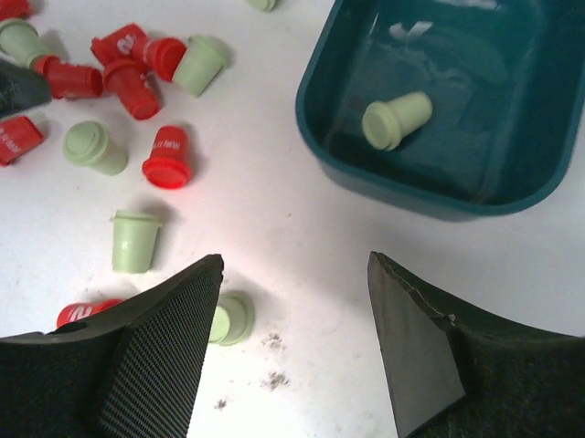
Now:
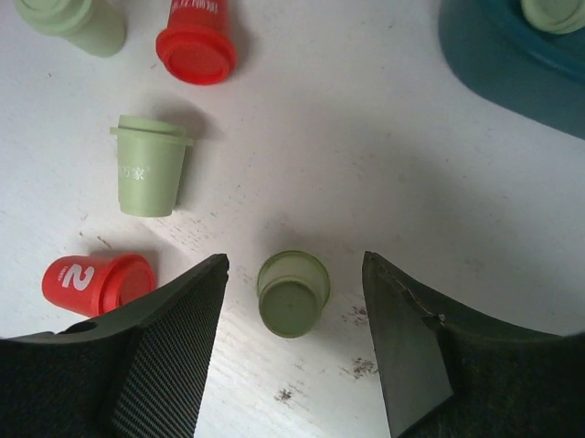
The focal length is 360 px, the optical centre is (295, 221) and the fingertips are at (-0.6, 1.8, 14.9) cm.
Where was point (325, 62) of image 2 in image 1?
[248, 173]
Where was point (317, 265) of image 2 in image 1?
[242, 303]
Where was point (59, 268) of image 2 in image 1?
[69, 310]
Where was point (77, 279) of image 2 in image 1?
[80, 315]
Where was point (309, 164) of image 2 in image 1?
[238, 237]
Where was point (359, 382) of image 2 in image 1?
[274, 392]
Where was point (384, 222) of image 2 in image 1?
[289, 273]
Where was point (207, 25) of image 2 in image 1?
[172, 156]
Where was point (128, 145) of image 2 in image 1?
[120, 227]
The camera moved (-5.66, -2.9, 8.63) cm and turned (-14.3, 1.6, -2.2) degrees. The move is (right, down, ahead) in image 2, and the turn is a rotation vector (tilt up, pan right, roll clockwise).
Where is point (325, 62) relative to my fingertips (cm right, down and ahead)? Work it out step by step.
In image 1: (248, 173)
Lens distortion: small
Without the rotation = (248, 173) rotated by (14.3, -1.6, 2.2) degrees = (238, 74)
Shift in x = 238 - 325 = -87 px
Pixels from centre = 238 - 295 = -57 px
Depth = (focal length * move right - pixels from centre * move ahead) / shift = (360 * (-5.66) - (-57) * 8.63) / (-87) = (-2037.6 - (-491.91)) / (-87) = -1545.69 / (-87) = 17.8 cm
Right of the camera = (x - centre x) * depth / focal length = (325 - 295) * 17.8 / 360 = 1.5 cm
Down from the camera = (y - centre y) * depth / focal length = (62 - 221) * 17.8 / 360 = -7.9 cm
From the fingertips = (right, down, depth) - fingertips = (1.5, -7.9, 17.8) - (-0.6, 1.8, 14.9) = (2.1, -9.7, 2.9) cm
Would the fingertips close on that exact spot? no
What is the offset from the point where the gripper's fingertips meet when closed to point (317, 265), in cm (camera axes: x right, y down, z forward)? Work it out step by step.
In image 1: (242, 303)
Lens distortion: small
Without the rotation = (242, 303) rotated by (14.3, -1.6, 2.2) degrees = (232, 210)
Shift in x = 232 - 317 = -85 px
Pixels from centre = 232 - 295 = -63 px
Depth = (focal length * move right - pixels from centre * move ahead) / shift = (360 * (-5.66) - (-63) * 8.63) / (-85) = (-2037.6 - (-543.69)) / (-85) = -1493.91 / (-85) = 17.6 cm
Right of the camera = (x - centre x) * depth / focal length = (317 - 295) * 17.6 / 360 = 1.1 cm
Down from the camera = (y - centre y) * depth / focal length = (265 - 221) * 17.6 / 360 = 2.2 cm
From the fingertips = (right, down, depth) - fingertips = (1.1, 2.2, 17.6) - (-0.6, 1.8, 14.9) = (1.7, 0.4, 2.7) cm
Would the fingertips close on that exact spot? no
